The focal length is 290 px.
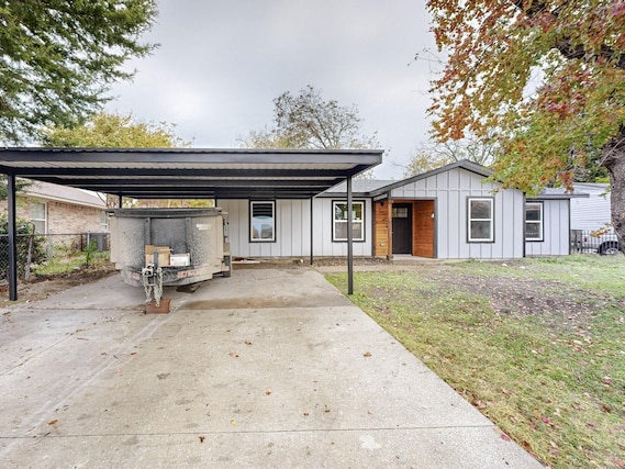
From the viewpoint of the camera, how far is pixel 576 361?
10.0 ft

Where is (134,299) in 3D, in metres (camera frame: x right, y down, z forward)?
(-3.29, 1.20, 5.49)

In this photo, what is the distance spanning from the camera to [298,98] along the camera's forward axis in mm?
19715

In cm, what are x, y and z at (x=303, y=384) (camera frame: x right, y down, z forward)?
(-7, 131, 256)

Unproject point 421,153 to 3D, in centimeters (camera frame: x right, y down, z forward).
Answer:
(924, -690, 2481)

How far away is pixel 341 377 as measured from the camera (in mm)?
2686

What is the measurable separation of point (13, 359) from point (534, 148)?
7.35 metres

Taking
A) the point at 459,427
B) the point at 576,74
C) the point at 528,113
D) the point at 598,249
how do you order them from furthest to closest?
the point at 598,249 > the point at 528,113 > the point at 576,74 > the point at 459,427

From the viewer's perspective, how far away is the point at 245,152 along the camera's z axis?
4.49 m

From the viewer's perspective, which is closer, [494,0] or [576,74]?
[576,74]

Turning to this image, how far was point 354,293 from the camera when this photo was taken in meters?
5.87

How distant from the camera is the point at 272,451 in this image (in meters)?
1.78

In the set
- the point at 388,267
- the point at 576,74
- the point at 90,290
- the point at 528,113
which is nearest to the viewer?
the point at 576,74

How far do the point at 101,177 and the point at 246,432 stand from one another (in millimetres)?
6143

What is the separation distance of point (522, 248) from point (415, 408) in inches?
441

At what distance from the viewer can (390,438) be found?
1.89 meters

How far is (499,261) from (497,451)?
33.7 feet

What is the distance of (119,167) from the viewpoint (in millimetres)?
5346

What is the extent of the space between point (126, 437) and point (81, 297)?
4915 millimetres

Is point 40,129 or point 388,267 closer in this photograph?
point 40,129

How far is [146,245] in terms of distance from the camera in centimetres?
495

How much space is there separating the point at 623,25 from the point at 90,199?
20182 millimetres

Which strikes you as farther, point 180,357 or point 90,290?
point 90,290
